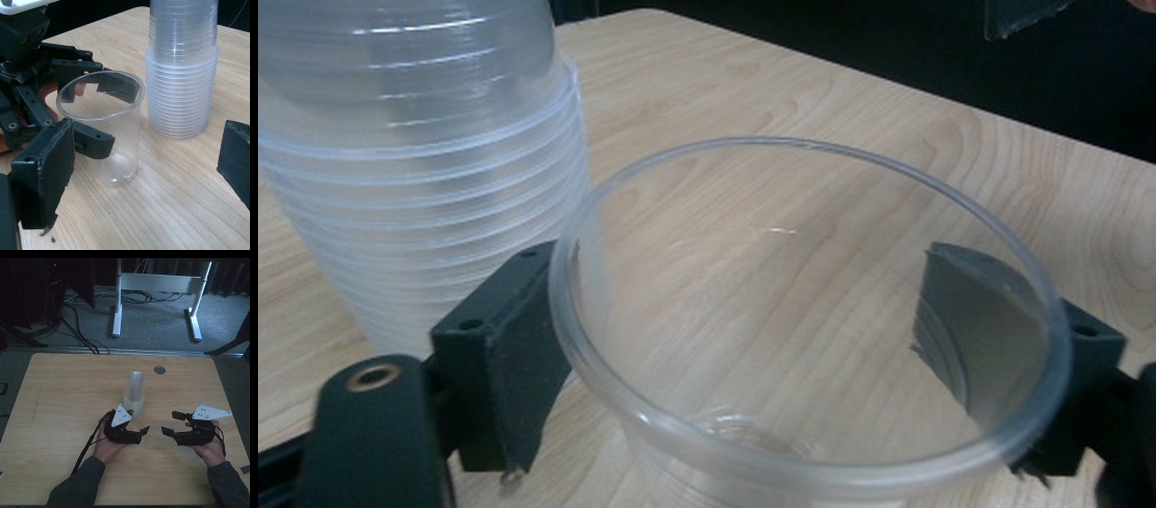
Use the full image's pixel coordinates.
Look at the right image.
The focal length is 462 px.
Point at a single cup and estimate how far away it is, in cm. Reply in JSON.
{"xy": [809, 350], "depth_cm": 17.2}
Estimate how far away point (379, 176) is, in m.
0.087
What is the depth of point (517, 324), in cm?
7.0
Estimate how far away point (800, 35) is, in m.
1.238
